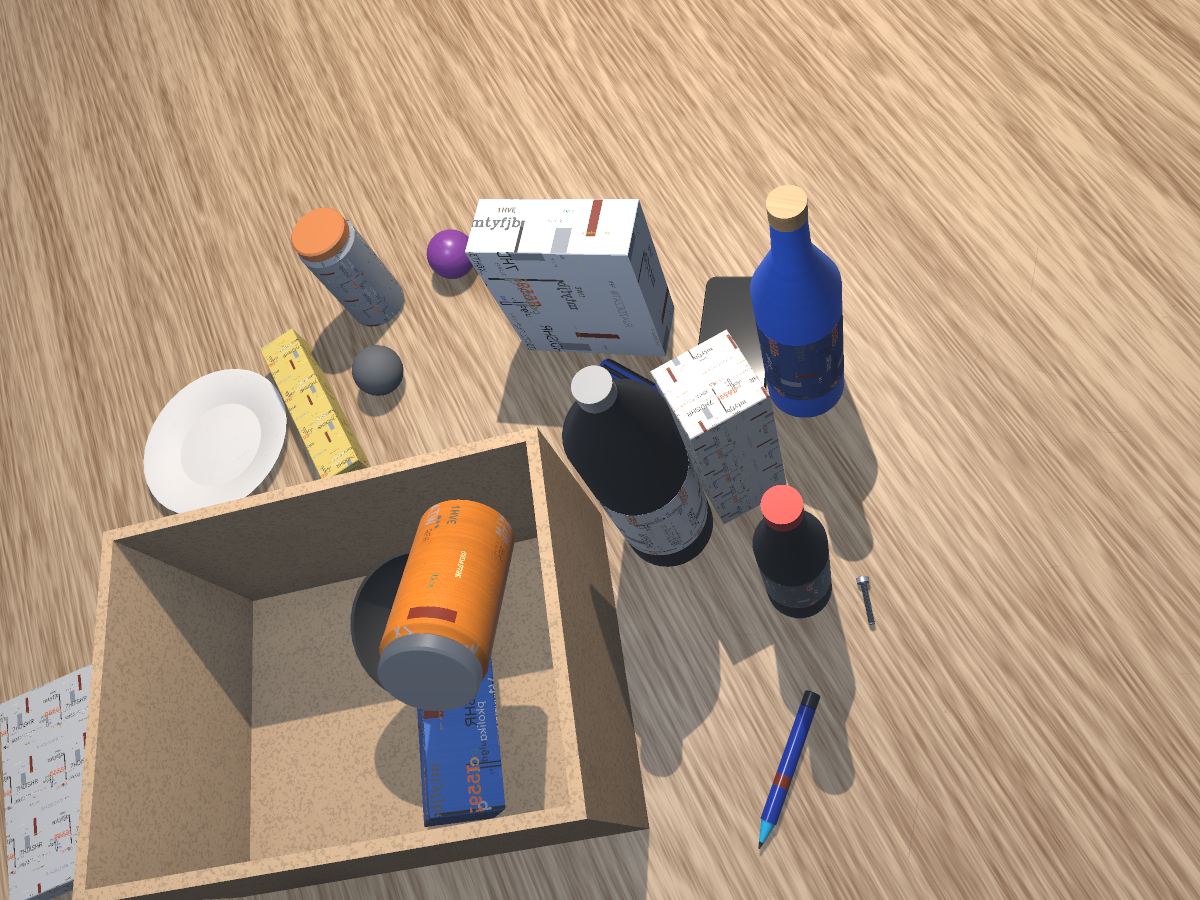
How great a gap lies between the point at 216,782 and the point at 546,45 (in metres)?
0.952

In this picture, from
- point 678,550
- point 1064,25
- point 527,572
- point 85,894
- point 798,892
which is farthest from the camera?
point 1064,25

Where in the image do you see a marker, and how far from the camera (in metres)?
(788,764), 0.823 metres

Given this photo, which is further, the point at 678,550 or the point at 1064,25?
the point at 1064,25

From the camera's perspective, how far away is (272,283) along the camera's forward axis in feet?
3.934

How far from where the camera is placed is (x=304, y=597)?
3.322 ft

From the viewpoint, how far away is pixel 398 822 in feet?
2.941

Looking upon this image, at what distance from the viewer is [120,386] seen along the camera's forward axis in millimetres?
1194

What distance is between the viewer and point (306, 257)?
1.005 m

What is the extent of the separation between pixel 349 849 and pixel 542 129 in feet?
2.818

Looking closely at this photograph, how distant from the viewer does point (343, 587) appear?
1.006 metres

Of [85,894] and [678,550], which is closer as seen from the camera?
[85,894]

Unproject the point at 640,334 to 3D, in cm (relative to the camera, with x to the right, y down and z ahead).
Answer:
(4.2, -11.9, 98.6)

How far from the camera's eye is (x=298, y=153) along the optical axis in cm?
127.7

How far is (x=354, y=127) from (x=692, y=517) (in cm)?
76.1

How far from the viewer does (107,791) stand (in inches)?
29.88

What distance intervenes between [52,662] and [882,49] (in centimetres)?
117.0

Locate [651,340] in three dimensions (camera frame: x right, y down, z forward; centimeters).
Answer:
(5.3, -11.4, 99.3)
